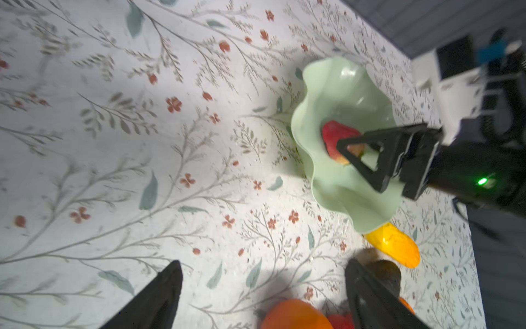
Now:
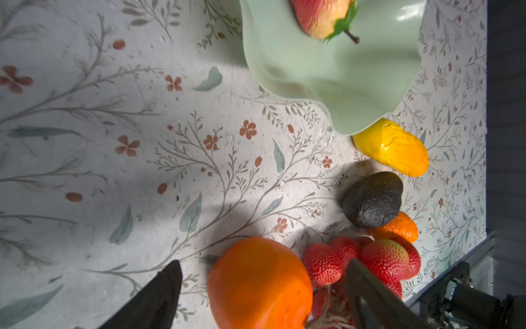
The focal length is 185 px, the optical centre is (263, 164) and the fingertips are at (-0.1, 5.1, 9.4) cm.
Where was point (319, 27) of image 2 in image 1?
[342, 159]
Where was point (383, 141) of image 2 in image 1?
[384, 236]
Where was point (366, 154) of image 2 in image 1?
[371, 243]
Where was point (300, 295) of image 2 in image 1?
out of view
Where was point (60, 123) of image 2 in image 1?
[201, 205]
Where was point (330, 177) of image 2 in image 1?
[345, 258]
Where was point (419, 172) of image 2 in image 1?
[413, 265]
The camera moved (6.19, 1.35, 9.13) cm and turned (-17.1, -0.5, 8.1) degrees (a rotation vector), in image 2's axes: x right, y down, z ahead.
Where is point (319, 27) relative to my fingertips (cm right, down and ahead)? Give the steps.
Match in image 1: (342, 159)
Lens distortion: small, but non-square pixels can throw off triangulation
Depth ≈ 16.9 cm
Right of the camera ≈ 5.1 cm
Down from the camera ≈ -11.8 cm
From the fingertips = (right, down, depth) - fingertips = (5.1, -11.8, 16.9) - (-0.1, 5.1, 9.4) = (5.2, -16.9, 7.5) cm
Between the fingers? no
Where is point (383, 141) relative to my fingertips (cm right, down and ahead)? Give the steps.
Match in image 1: (384, 236)
Lens distortion: small, but non-square pixels can throw off triangulation
Depth ≈ 20.4 cm
Right of the camera = (x - centre x) × depth / focal length = (383 - 263) × 20.4 / 185 = 13.2 cm
Down from the camera = (y - centre y) × depth / focal length = (141 - 164) × 20.4 / 185 = -2.5 cm
From the fingertips = (right, down, depth) - fingertips = (13.2, -2.5, 20.4) - (-0.1, 5.1, 9.4) = (13.3, -7.6, 11.0) cm
Between the fingers? no
